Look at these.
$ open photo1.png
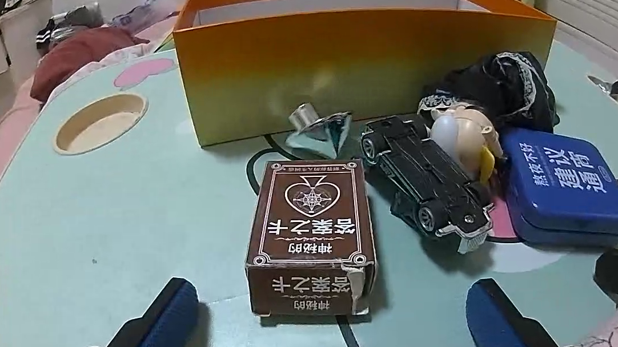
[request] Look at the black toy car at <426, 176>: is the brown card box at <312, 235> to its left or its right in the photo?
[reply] Left.
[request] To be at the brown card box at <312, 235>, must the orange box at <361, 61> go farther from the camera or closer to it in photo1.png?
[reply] Closer.
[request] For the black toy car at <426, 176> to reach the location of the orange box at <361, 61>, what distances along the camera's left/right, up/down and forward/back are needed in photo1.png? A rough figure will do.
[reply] 2 centimetres left, 6 centimetres up, 5 centimetres forward.
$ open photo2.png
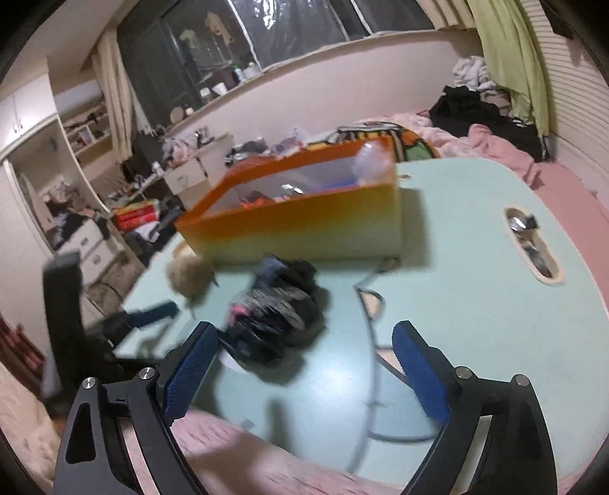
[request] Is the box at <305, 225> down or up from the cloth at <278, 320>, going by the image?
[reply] Up.
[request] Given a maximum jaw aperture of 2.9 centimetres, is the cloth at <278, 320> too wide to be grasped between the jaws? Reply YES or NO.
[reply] YES.
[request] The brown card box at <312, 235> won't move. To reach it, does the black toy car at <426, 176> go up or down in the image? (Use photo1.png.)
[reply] Down.
